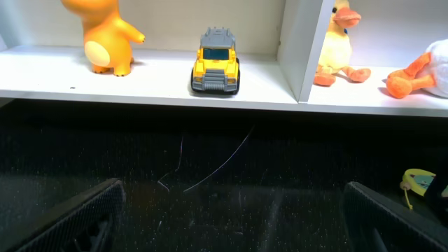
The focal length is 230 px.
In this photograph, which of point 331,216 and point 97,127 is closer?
point 331,216

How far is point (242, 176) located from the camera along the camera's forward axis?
0.309 meters

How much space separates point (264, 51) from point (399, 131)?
0.942 ft

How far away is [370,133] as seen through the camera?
400 mm

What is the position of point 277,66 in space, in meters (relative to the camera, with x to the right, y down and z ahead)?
(0.103, -0.106, 0.397)

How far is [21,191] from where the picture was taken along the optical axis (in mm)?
279

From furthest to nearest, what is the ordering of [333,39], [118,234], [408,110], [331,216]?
[333,39] > [408,110] > [331,216] > [118,234]

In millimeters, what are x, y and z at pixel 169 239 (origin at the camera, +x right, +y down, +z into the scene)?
(-51, 117, 233)

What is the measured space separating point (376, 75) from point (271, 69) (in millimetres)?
174

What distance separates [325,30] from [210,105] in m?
0.157

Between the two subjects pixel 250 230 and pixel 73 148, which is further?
pixel 73 148

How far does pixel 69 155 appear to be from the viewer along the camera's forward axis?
0.335 metres

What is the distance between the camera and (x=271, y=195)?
0.929 ft

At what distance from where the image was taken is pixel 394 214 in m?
0.067

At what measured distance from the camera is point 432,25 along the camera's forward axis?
0.380 meters

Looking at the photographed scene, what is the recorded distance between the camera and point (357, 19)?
31.7 cm

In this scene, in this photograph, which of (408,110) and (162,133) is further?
(162,133)

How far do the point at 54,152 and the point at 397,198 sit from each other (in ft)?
1.566

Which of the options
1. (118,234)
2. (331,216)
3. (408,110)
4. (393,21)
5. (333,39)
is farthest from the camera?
(393,21)

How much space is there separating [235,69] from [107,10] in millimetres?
185

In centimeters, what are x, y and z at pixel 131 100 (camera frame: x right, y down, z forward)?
(-11.5, -3.5, 29.9)

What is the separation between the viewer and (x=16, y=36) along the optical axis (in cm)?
45.3

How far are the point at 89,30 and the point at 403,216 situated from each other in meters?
0.366
